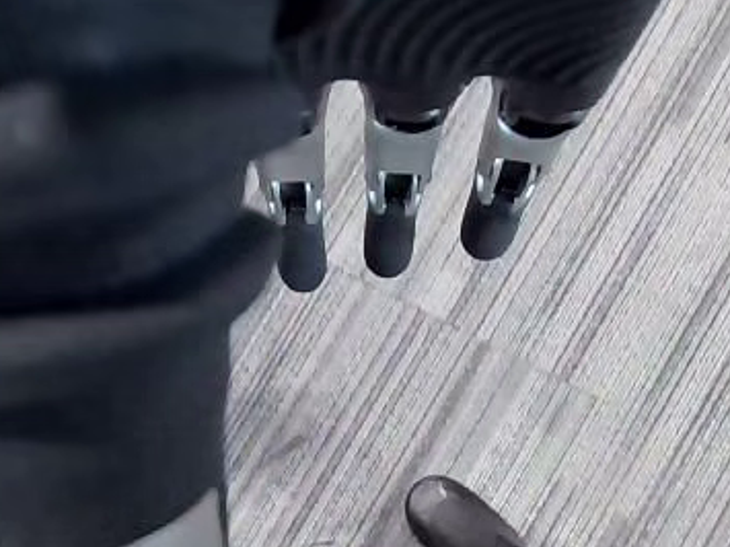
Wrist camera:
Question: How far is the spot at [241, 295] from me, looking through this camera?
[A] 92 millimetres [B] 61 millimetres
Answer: [B]

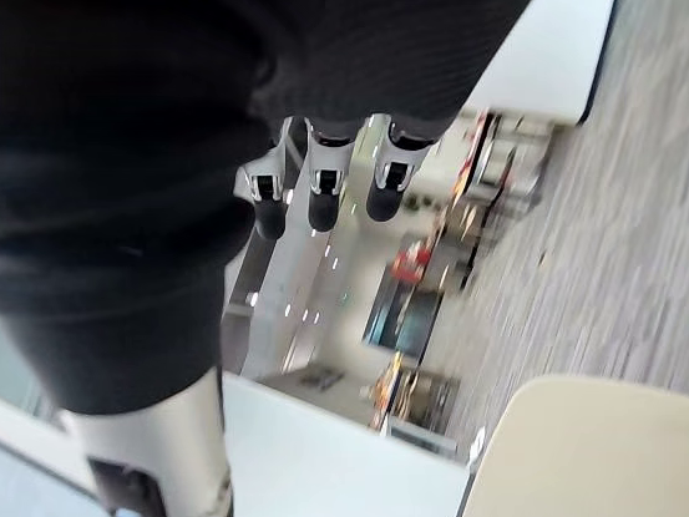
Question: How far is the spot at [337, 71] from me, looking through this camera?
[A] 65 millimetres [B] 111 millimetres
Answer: [A]

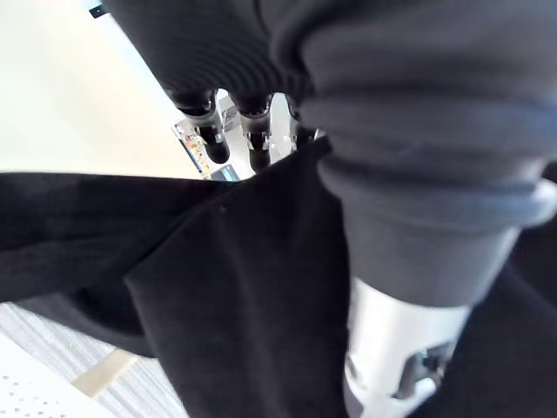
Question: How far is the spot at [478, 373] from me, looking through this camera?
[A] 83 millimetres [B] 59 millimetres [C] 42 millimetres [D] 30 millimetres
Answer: [A]

